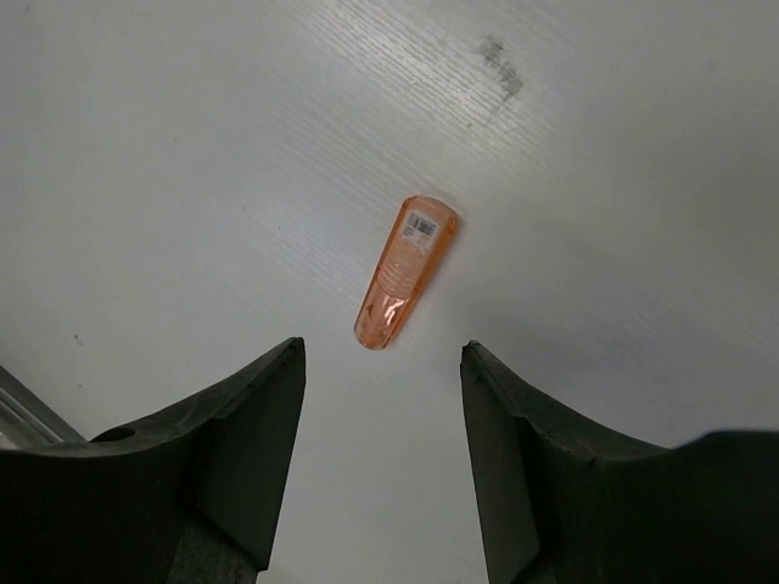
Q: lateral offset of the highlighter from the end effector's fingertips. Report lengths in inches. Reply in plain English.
0.3 inches right or so.
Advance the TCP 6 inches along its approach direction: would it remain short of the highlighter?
No.
